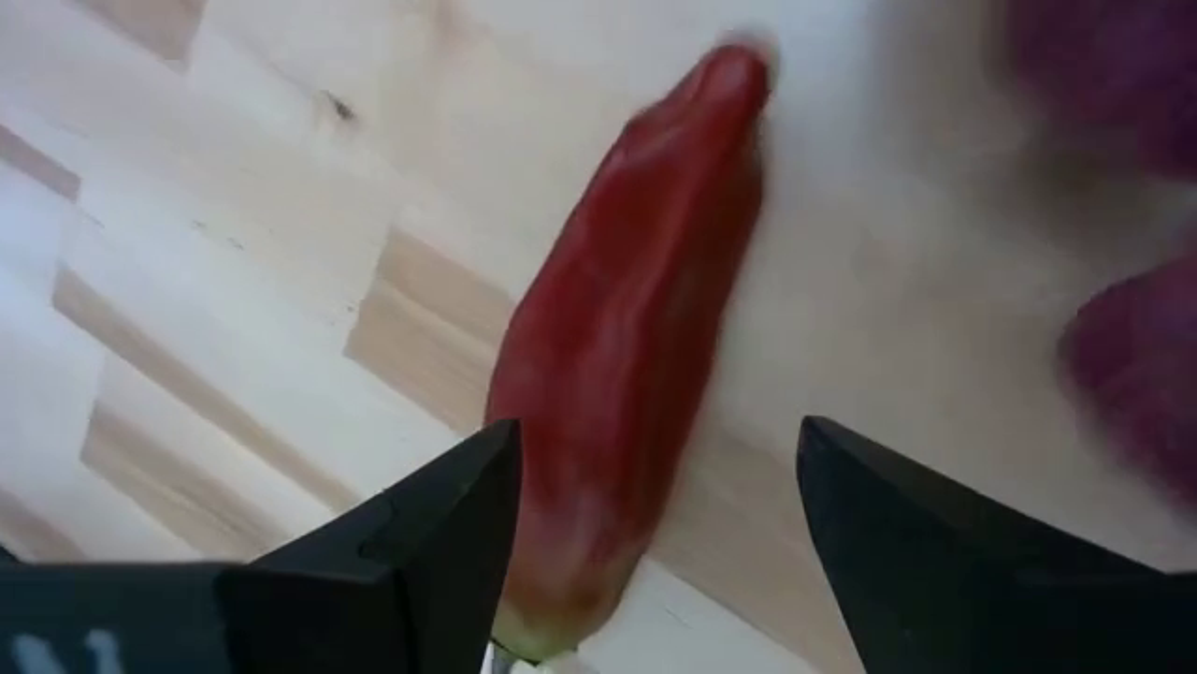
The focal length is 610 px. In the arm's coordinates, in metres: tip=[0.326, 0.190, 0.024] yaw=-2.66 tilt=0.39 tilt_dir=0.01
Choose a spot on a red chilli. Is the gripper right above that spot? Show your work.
Red chilli: at (627, 356)
Going straight down, the gripper lands at: (681, 416)
Gap right in the picture ≈ -0.009 m
Gap up in the picture ≈ 0.014 m
Picture right, in the arm's axes = (cos(yaw), sin(yaw)) = (cos(-2.66), sin(-2.66)) = (-0.886, -0.463)
Picture up, in the arm's axes = (-sin(yaw), cos(yaw)) = (0.463, -0.886)
Move = gap right × picture right + gap up × picture up = -0.009 × (-0.886, -0.463) + 0.014 × (0.463, -0.886) = (0.014, -0.008) m
Target = tip + move = (0.326, 0.190) + (0.014, -0.008) = (0.340, 0.182) m
Length of the move = √(0.014² + (-0.008)²) = 0.016 m
Lined up (within 0.02 m)? 0.016 < 0.02, so yes
